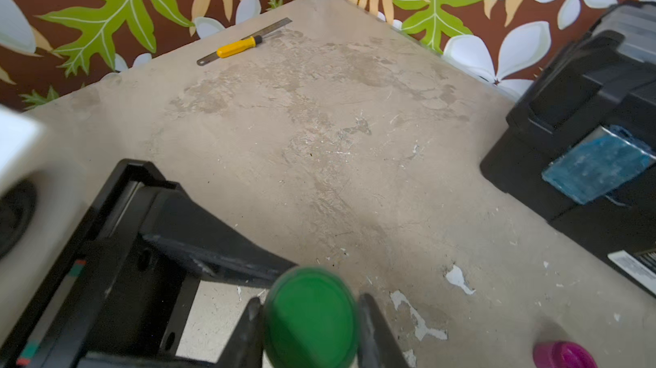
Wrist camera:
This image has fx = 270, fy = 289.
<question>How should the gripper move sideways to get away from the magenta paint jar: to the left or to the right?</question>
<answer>left</answer>
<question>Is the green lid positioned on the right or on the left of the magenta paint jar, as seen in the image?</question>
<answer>left</answer>
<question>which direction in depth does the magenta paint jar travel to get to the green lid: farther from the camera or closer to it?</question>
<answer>closer</answer>
